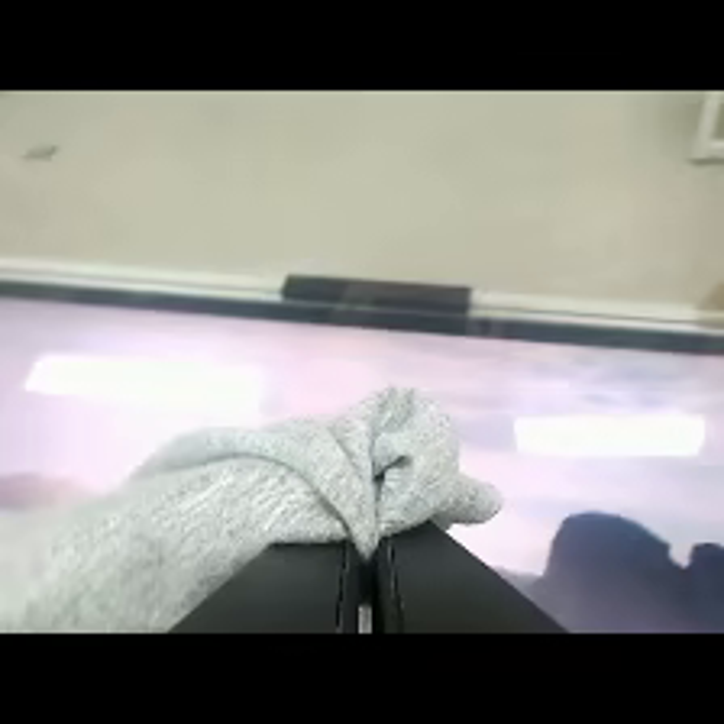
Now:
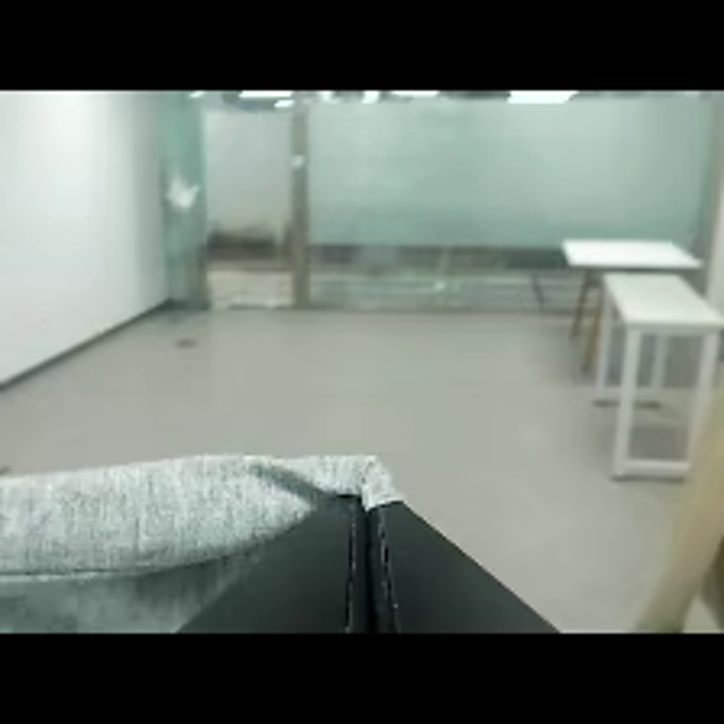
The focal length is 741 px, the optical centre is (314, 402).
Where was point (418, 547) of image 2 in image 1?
on the gripper
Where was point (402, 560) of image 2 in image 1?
on the gripper
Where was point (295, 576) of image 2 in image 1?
on the gripper
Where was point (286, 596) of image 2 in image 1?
on the gripper
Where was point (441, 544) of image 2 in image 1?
on the gripper
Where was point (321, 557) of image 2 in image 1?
on the gripper
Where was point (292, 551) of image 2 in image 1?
on the gripper
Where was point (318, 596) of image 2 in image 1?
on the gripper
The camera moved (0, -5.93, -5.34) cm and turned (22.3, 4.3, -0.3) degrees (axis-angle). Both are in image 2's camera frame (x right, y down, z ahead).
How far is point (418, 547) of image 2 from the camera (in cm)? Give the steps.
Same point in image 1: it moves with the camera, so can't triangulate
Estimated depth ≈ 13.2 cm
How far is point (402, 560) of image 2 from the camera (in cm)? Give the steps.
Same point in image 1: it moves with the camera, so can't triangulate
Estimated depth ≈ 12.6 cm
